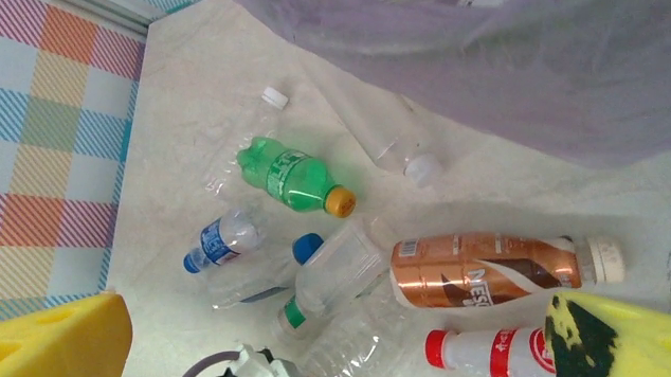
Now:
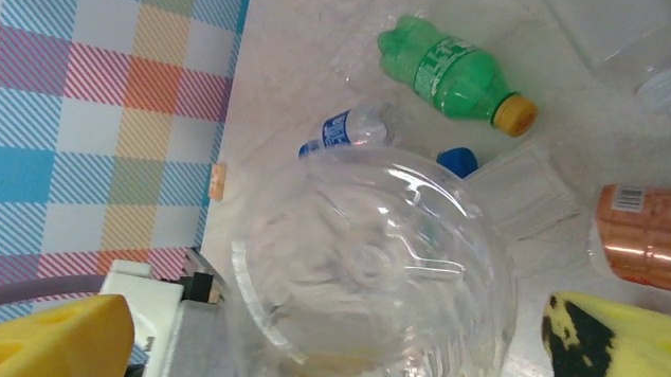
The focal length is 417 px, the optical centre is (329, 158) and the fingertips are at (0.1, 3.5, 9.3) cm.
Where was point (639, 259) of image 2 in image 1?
[420, 289]
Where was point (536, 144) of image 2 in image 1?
[352, 221]
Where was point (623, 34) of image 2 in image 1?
[387, 139]
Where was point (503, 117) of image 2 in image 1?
[330, 204]
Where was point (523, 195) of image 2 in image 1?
[350, 261]
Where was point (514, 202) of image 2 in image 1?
[346, 268]
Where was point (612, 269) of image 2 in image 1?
[409, 301]
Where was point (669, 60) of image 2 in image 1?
[417, 152]
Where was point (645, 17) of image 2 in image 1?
[396, 127]
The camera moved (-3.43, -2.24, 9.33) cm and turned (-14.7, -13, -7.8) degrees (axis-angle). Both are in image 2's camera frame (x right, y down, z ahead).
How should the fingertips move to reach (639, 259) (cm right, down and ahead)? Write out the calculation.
In image 1: (420, 289)
Lens distortion: small
Without the rotation = (420, 289) rotated by (14.7, 13, 7.8) degrees = (506, 201)
Shift in x = 506 - 639 = -133 px
Pixels from centre = 506 - 329 = 177 px
Depth = (focal length * move right - pixels from centre * move ahead) / shift = (417 * (-3.43) - 177 * 9.33) / (-133) = (-1430.31 - 1651.41) / (-133) = -3081.72 / (-133) = 23.2 cm
Right of the camera ~ 17.5 cm
Down from the camera ~ 5.7 cm
Offset = (right, down, depth) - fingertips = (17.5, 5.7, 23.2) - (0.1, 3.5, 9.3) = (17.4, 2.2, 13.9) cm
Would closing now pinch that exact spot? no
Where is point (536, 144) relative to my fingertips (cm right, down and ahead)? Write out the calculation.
In image 1: (352, 221)
Lens distortion: small
Without the rotation = (352, 221) rotated by (14.7, 13, 7.8) degrees = (448, 123)
Shift in x = 448 - 536 = -88 px
Pixels from centre = 448 - 329 = 119 px
Depth = (focal length * move right - pixels from centre * move ahead) / shift = (417 * (-3.43) - 119 * 9.33) / (-88) = (-1430.31 - 1110.27) / (-88) = -2540.58 / (-88) = 28.9 cm
Right of the camera = (x - centre x) * depth / focal length = (536 - 329) * 28.9 / 417 = 14.3 cm
Down from the camera = (y - centre y) * depth / focal length = (144 - 158) * 28.9 / 417 = -1.0 cm
Offset = (right, down, depth) - fingertips = (14.3, -1.0, 28.9) - (0.1, 3.5, 9.3) = (14.2, -4.5, 19.6) cm
Would closing now pinch that exact spot? no
